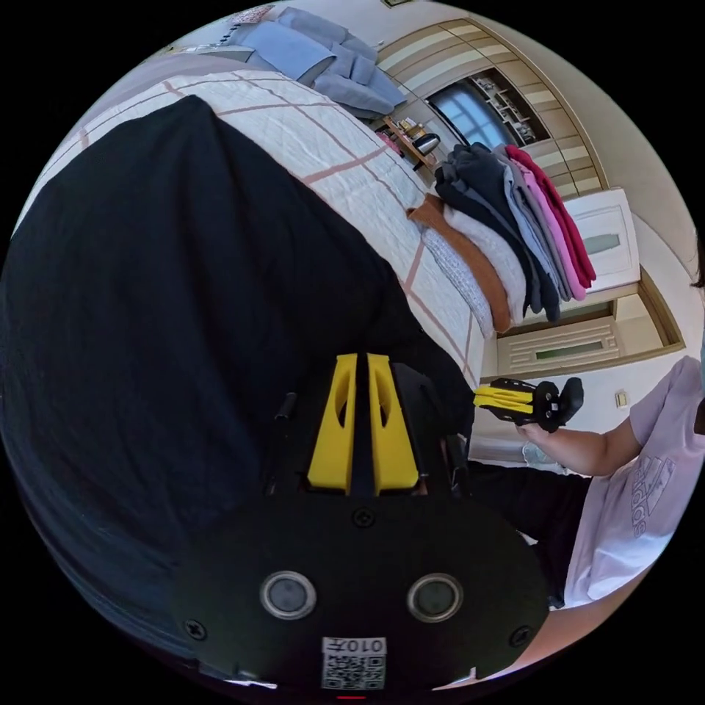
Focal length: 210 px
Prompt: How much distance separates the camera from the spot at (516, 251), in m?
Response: Roughly 0.282 m from the viewpoint.

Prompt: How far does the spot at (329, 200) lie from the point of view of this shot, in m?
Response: The camera is 0.215 m from the spot at (329, 200).

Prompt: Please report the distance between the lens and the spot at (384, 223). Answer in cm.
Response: Estimated at 28.1 cm.

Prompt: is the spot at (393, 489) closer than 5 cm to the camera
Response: No

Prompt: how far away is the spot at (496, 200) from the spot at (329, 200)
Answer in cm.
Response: I'd say 26.6 cm.

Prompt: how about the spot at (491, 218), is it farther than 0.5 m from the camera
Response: No

